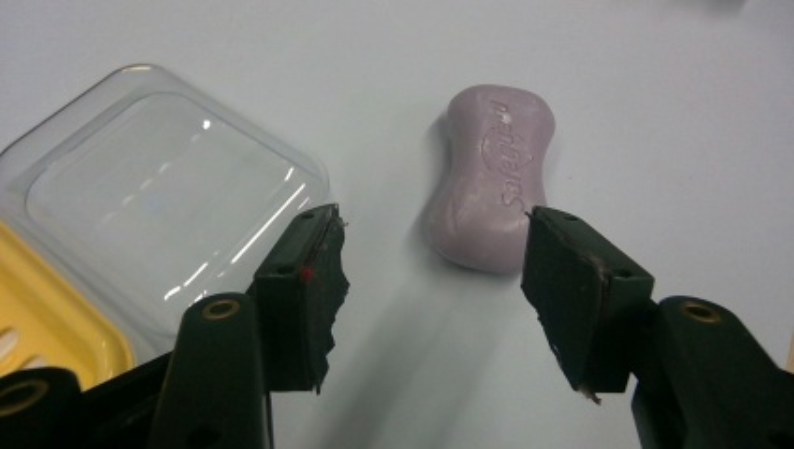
width across the purple soap bar (inches): 1.5
